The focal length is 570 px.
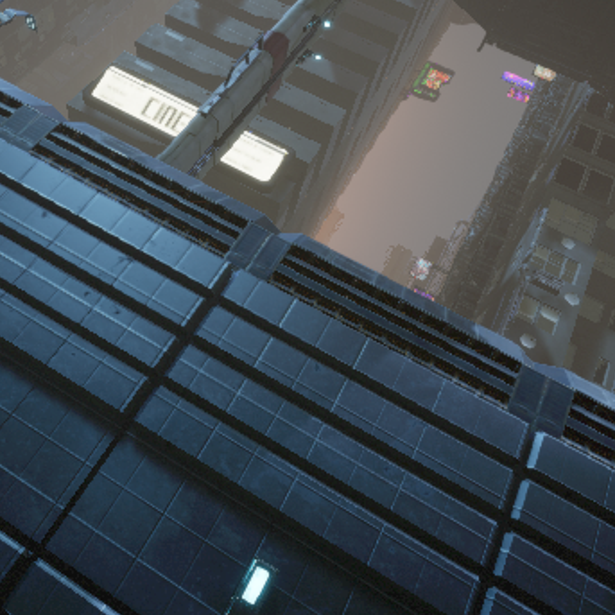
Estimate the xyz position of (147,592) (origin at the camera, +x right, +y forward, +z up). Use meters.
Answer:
(-2.36, 8.15, -4.17)

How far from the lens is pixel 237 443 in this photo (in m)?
9.29

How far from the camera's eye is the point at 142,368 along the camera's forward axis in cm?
961

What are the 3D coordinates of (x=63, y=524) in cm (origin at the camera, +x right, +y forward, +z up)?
(-373, 829, -331)

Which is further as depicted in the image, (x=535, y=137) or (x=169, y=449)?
(x=535, y=137)

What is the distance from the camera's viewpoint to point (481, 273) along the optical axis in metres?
28.4

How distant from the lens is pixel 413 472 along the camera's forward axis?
9.96 m

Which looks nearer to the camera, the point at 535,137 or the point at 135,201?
the point at 135,201

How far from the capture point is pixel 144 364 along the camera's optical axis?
9.59 meters

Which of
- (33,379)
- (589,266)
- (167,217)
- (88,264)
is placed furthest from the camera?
(589,266)

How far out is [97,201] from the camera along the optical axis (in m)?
11.0

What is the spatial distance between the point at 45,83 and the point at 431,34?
51.6m

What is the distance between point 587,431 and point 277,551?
6176mm

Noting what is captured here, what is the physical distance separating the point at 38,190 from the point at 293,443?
6.98 meters

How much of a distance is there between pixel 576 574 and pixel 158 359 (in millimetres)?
7336

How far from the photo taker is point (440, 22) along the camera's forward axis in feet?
174

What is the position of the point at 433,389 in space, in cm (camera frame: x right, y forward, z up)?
(212, 1055, -144)

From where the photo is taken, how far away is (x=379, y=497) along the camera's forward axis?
9.41m

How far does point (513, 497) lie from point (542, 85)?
40.2 m

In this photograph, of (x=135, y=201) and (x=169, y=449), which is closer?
(x=169, y=449)

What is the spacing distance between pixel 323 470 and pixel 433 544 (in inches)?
77.6

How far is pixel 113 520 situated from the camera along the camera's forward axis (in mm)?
8484

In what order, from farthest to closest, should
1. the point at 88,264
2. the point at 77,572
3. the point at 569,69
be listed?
the point at 569,69, the point at 88,264, the point at 77,572
